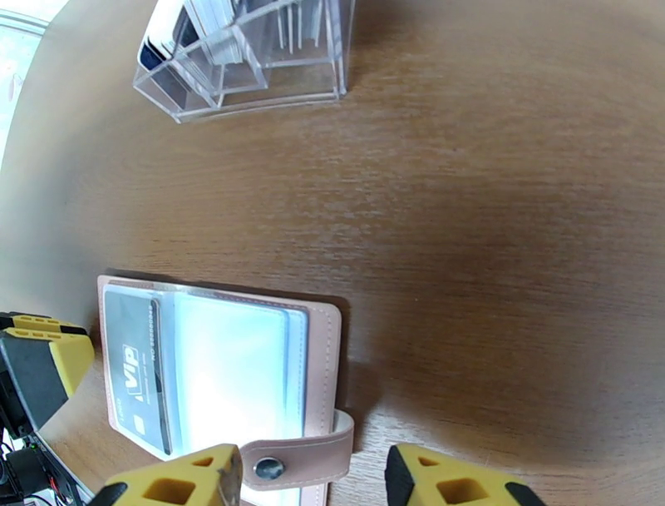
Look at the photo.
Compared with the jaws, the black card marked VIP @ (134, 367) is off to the left.
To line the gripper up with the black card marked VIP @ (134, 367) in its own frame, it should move 11 centimetres to the left and 4 centimetres down.
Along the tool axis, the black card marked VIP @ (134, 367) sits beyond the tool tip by 7 centimetres.
